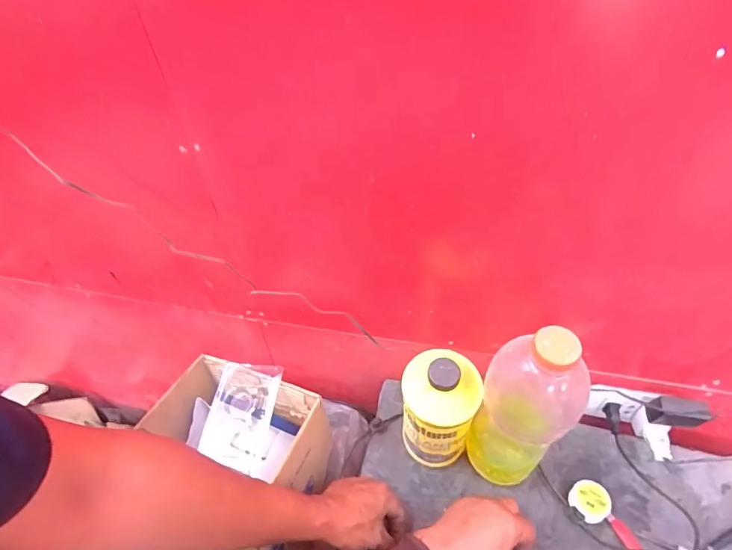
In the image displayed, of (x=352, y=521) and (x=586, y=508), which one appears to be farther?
(x=586, y=508)

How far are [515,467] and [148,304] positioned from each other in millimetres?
589

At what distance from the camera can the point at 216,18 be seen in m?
0.28

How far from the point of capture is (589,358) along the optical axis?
1.834 ft

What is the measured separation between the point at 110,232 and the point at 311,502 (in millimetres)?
440

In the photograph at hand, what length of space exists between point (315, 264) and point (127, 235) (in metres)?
0.27

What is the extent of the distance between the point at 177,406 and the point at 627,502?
0.62 m

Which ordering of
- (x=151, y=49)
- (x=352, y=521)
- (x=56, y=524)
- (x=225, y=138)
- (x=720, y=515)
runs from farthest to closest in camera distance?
(x=720, y=515) > (x=352, y=521) > (x=225, y=138) > (x=151, y=49) > (x=56, y=524)

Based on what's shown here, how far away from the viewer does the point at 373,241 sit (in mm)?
491

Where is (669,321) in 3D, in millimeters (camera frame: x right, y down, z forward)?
(337, 52, 475)

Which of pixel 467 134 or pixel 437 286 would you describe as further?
pixel 437 286

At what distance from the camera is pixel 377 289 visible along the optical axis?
1.807ft

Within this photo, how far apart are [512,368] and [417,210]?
18.0 centimetres

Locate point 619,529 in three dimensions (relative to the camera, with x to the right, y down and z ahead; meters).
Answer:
(0.312, 0.313, 0.526)

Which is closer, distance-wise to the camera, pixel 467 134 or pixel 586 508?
pixel 467 134

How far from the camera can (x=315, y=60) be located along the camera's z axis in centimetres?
24.4

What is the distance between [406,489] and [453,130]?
1.548ft

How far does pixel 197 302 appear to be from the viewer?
2.167 ft

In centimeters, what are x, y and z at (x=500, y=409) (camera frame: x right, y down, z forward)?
(13.9, 13.9, 44.0)

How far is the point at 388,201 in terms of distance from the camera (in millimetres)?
430

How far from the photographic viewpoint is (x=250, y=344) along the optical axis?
0.73 m

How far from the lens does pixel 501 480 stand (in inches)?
21.79

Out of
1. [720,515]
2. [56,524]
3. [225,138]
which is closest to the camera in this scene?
[56,524]
